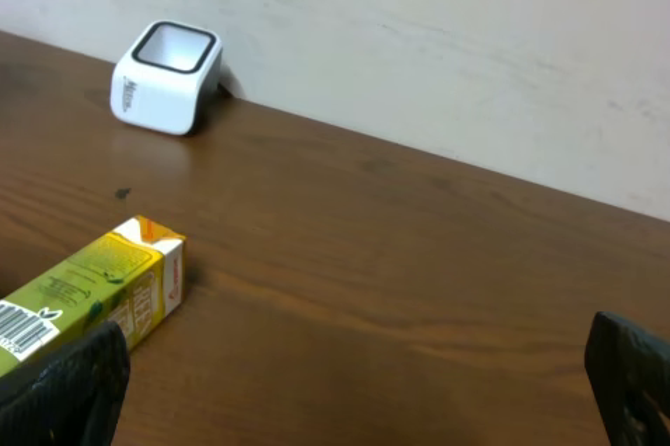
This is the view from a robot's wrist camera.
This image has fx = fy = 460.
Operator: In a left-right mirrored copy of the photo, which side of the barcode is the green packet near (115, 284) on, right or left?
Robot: left
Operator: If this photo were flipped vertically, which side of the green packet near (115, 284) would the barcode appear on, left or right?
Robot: left
